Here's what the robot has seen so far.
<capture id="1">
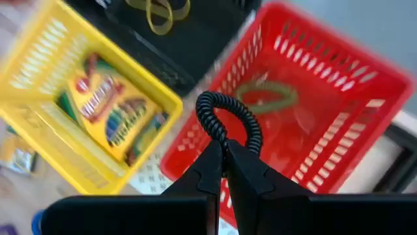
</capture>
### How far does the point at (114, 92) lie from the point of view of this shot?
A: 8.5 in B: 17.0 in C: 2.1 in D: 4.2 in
A

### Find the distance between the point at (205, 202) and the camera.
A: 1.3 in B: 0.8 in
A

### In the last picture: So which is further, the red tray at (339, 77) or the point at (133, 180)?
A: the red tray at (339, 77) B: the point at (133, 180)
B

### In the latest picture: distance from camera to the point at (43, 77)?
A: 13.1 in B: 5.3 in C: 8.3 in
C

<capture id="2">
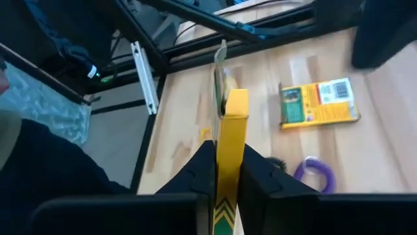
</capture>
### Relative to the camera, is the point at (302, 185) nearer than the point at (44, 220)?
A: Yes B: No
B

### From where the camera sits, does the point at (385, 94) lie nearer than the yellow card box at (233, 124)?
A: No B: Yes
A

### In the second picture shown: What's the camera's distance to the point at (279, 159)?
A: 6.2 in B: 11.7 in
B

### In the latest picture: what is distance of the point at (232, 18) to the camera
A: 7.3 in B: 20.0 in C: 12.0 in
B

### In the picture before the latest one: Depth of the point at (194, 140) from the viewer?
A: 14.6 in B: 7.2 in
B

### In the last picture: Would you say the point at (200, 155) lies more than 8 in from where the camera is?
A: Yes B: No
B

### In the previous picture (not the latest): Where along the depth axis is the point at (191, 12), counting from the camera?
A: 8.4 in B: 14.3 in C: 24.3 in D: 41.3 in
A

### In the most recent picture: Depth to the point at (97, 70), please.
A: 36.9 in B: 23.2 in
B

